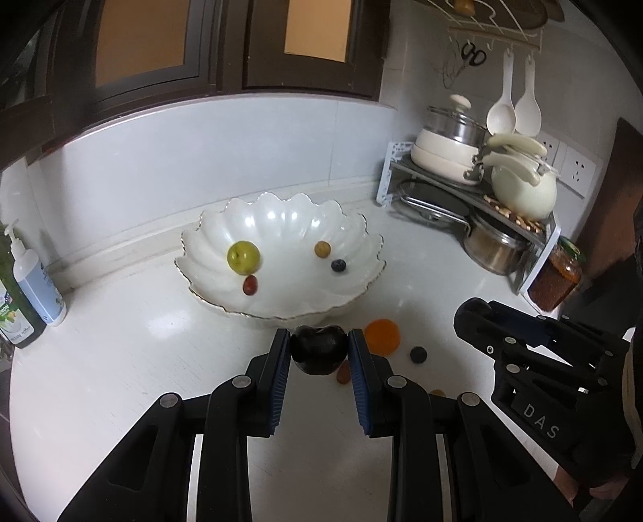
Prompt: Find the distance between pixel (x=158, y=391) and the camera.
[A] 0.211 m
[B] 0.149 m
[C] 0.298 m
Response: [A]

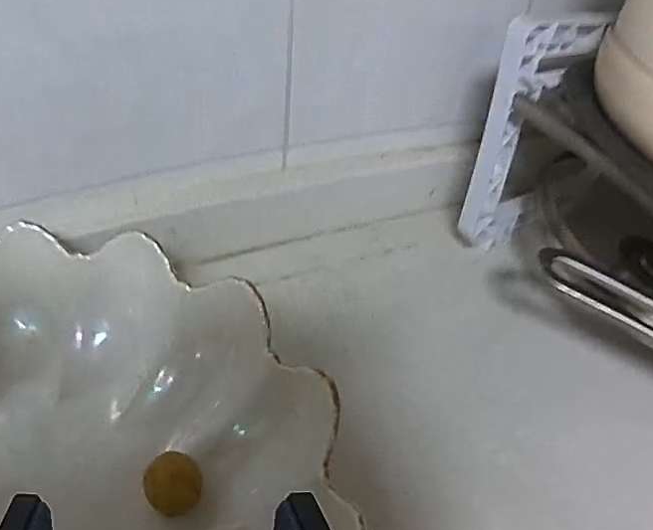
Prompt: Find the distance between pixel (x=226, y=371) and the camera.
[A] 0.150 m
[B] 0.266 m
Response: [B]

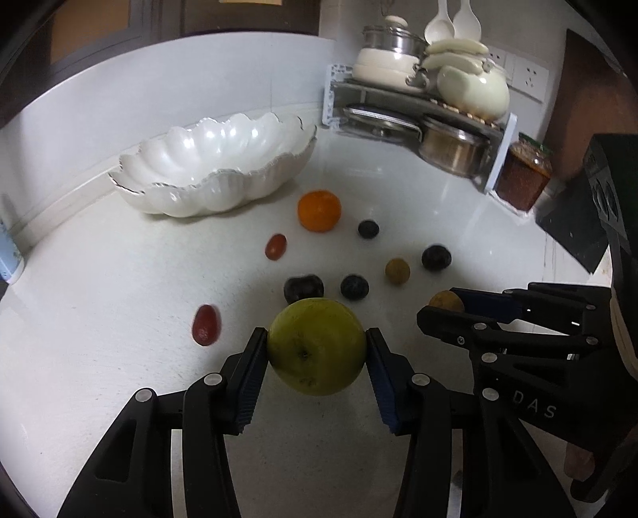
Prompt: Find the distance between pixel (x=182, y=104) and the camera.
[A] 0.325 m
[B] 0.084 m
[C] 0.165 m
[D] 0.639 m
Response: [A]

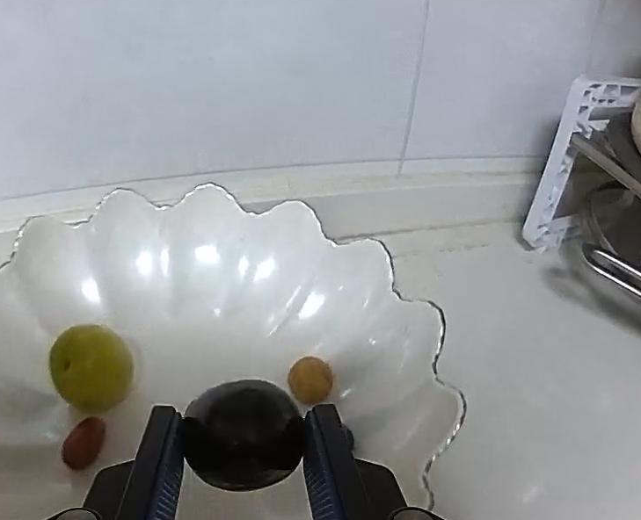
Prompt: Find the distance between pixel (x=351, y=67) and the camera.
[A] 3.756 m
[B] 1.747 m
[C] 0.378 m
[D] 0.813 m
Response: [C]

